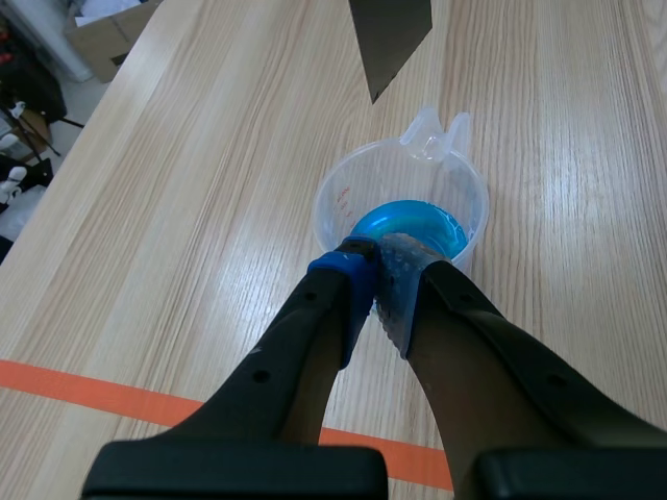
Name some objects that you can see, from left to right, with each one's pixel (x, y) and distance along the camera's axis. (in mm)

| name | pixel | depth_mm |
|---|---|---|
| cardboard box | [21, 151] | 1458 |
| cardboard box | [104, 43] | 1571 |
| orange tape strip | [424, 466] | 232 |
| clear plastic measuring cup | [430, 165] | 237 |
| blue round object | [438, 229] | 260 |

